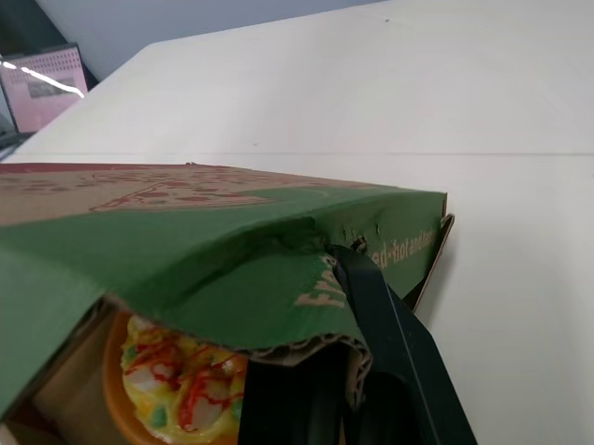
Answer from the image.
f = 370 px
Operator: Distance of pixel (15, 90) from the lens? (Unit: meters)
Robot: 1.073
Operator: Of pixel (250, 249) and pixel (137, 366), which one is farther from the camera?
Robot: pixel (137, 366)
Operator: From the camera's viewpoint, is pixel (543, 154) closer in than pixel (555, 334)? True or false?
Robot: False.
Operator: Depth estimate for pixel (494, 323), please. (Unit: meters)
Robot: 0.203
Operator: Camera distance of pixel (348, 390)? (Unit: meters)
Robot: 0.060
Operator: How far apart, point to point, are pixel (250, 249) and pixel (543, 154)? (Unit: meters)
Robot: 0.295
